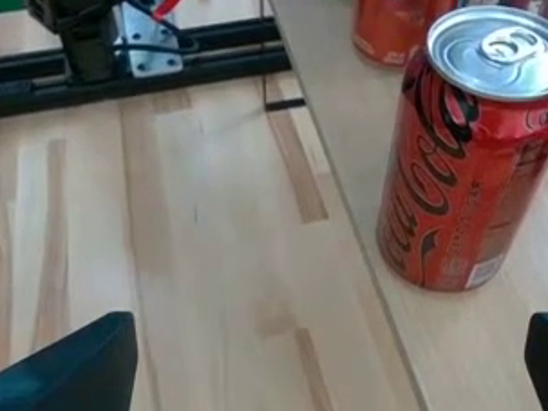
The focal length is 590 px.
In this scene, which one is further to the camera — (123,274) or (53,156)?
(53,156)

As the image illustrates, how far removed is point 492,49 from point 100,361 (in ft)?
0.594

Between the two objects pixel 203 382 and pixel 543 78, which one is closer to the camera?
pixel 543 78

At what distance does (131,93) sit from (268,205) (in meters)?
0.205

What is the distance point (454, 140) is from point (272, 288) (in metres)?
0.276

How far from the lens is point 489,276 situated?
0.279 meters

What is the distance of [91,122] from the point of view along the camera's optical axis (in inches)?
23.30

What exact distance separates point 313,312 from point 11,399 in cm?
38.6

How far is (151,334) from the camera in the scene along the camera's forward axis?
17.34 inches

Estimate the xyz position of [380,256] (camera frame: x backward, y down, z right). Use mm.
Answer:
(-303, 26, 55)

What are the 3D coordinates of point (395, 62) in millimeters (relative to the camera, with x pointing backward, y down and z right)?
(-394, -94, 81)

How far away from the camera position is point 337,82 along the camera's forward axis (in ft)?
1.294

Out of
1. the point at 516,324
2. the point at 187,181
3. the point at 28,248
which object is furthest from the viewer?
the point at 187,181

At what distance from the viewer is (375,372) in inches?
16.32

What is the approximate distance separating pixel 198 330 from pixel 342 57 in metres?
0.224

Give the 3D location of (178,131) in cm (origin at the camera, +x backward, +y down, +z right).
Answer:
(-57.9, -7.1, -9.2)

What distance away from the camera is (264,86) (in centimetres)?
61.8

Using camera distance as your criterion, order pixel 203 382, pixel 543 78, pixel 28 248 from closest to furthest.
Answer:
pixel 543 78, pixel 203 382, pixel 28 248

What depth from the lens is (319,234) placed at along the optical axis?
0.494 metres

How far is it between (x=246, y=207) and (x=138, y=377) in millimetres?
173

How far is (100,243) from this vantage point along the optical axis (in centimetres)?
49.6

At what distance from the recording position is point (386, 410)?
15.57 inches
